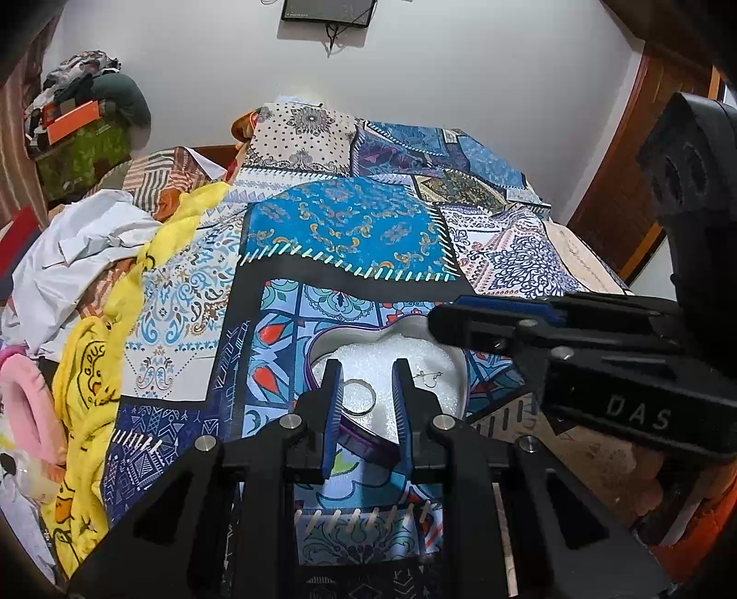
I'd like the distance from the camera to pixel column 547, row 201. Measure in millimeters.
Maybe 1814 mm.
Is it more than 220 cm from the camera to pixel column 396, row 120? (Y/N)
N.
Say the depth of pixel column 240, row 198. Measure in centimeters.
It's about 43 cm away.
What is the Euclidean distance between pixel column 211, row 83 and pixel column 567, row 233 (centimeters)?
My estimate is 157 cm.
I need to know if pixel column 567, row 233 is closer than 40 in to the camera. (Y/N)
Y.
